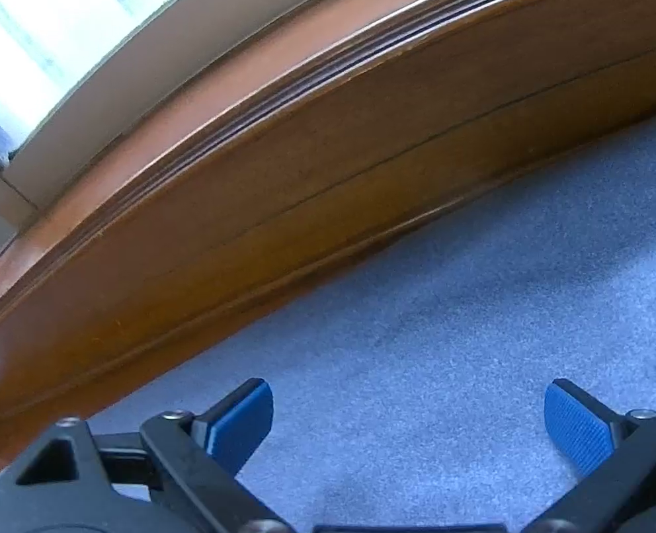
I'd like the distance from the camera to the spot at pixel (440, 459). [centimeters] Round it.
14 centimeters
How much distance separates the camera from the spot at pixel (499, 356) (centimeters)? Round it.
15 centimeters
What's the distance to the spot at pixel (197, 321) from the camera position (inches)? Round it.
10 inches
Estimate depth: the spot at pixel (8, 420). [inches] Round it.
14 inches
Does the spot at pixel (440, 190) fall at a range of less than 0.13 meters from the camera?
no
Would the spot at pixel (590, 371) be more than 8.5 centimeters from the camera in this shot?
yes
